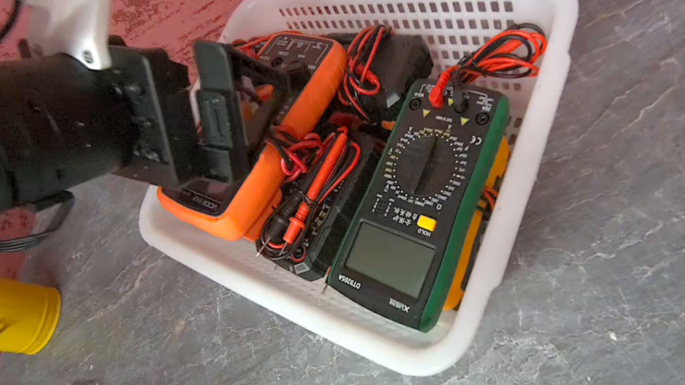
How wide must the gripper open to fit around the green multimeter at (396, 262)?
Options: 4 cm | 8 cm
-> 8 cm
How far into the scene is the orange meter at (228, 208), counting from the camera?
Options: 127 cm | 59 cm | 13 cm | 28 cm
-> 28 cm
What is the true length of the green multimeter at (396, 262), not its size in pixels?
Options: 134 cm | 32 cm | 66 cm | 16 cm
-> 16 cm
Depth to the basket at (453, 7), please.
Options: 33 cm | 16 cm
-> 33 cm
